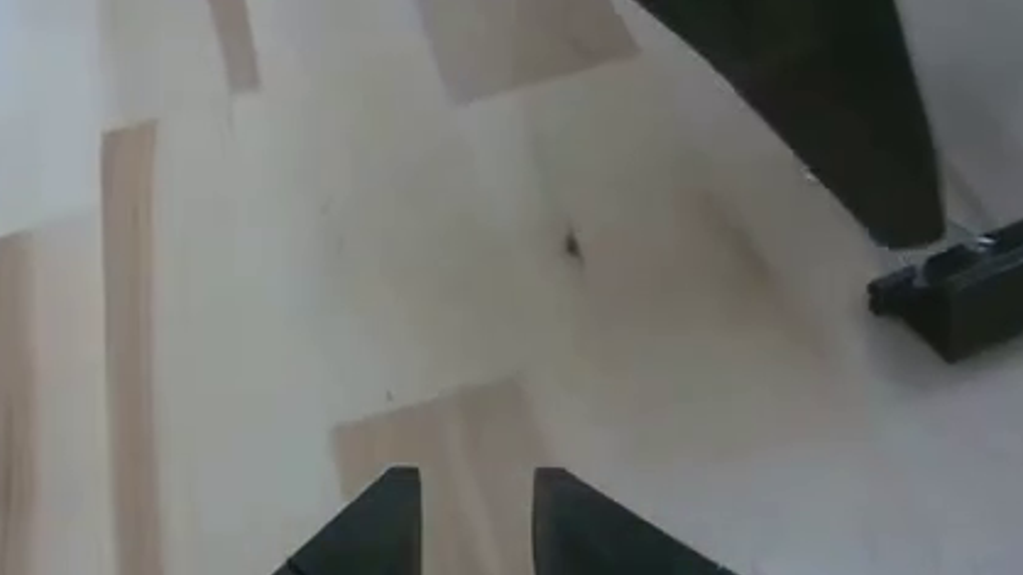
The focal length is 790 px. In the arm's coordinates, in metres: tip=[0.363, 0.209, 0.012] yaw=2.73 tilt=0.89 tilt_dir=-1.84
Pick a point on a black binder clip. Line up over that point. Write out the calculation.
Black binder clip: pixel (1016, 280)
Spot straight below the gripper: (492, 553)
Error right in the picture ≈ 0.092 m
Error up in the picture ≈ 0.039 m
Picture right, in the arm's axes = (cos(yaw), sin(yaw)) = (cos(2.73), sin(2.73)) = (-0.916, 0.400)
Picture up, in the arm's axes = (-sin(yaw), cos(yaw)) = (-0.400, -0.916)
Move = error right × picture right + error up × picture up = 0.092 × (-0.916, 0.400) + 0.039 × (-0.400, -0.916) = (-0.100, 0.001) m
Goal = tip + move = (0.363, 0.209) + (-0.100, 0.001) = (0.263, 0.210) m
Length of the move = √((-0.100)² + 0.001²) = 0.100 m
Lined up before the move (within 0.02 m)? 0.100 ≥ 0.02, so no
